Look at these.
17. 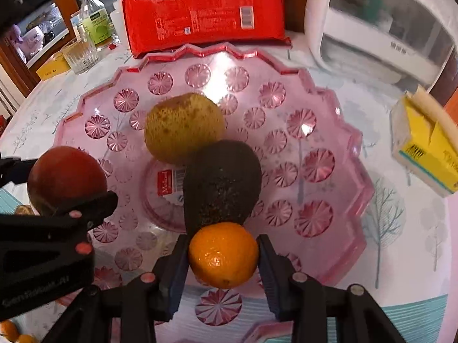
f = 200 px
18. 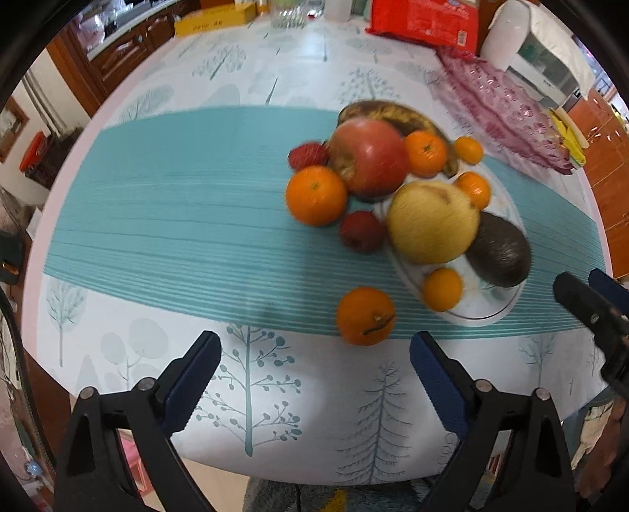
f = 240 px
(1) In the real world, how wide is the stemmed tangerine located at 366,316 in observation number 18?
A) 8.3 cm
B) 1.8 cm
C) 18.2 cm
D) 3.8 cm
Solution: D)
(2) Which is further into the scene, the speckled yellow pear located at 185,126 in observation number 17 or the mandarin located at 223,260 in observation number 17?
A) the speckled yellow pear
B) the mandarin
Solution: A)
